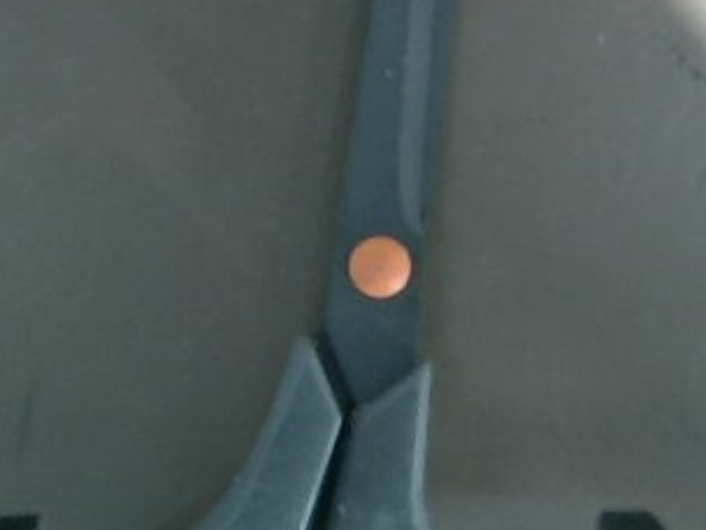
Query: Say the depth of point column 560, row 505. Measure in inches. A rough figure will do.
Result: Approximately 8 in
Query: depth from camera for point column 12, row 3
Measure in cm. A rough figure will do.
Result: Approximately 18 cm
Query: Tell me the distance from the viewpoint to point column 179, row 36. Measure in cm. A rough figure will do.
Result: Approximately 18 cm
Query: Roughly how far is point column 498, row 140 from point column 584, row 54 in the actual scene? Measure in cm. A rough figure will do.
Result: Approximately 2 cm
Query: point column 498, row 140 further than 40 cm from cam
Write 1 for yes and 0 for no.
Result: 0
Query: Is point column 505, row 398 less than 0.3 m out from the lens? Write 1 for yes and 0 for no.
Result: 1
